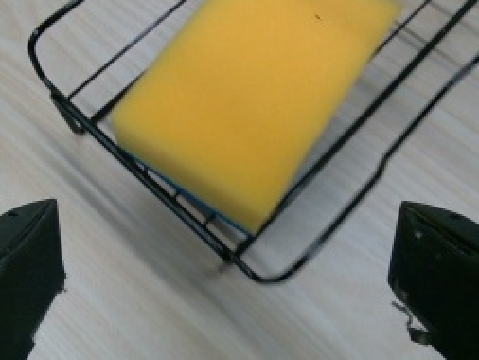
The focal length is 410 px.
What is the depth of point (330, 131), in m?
0.223
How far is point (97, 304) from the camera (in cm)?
19.5
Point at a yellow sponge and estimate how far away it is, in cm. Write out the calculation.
Location: (220, 116)
Edge pixels: (183, 29), (327, 120)
Apparent size = √((327 − 183)² + (120 − 29)²) = 170 px
Physical size ≈ 6.6 cm
Depth = focal length × physical size / apparent size = 410 × 6.6 / 170 = 15.9 cm
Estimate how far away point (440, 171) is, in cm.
21.6
